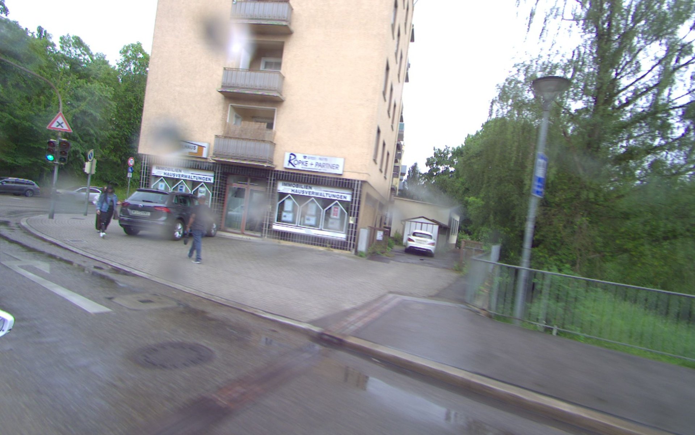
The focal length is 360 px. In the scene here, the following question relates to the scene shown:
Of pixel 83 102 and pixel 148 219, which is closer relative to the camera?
pixel 148 219

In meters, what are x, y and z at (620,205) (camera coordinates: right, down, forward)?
(12.06, -0.94, 15.86)

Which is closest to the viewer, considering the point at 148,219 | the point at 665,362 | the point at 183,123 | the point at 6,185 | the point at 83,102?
the point at 148,219

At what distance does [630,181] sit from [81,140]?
52208mm

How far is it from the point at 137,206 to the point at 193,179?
542 centimetres

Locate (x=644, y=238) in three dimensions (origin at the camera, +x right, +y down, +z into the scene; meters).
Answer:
(12.01, 0.45, 14.51)

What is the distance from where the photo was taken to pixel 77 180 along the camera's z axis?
43.9m

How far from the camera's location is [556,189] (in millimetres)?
19449

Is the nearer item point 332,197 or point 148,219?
point 148,219

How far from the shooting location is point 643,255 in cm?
1598

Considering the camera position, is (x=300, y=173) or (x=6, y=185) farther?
(x=6, y=185)

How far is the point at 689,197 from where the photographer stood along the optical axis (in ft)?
41.8

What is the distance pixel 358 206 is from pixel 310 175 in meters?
2.41

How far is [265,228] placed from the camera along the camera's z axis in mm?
15809

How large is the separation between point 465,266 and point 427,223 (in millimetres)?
12185

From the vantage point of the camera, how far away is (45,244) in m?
9.39

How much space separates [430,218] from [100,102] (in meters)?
40.8

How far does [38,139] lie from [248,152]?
33073 millimetres

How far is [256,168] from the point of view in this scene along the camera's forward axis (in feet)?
51.9

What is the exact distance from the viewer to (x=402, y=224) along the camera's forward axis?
32170 millimetres

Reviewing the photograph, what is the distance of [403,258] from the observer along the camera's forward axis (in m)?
17.6

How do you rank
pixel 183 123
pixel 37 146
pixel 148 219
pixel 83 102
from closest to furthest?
pixel 148 219, pixel 183 123, pixel 37 146, pixel 83 102

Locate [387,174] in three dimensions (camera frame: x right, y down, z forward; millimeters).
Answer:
(2386, -3183, 22231)
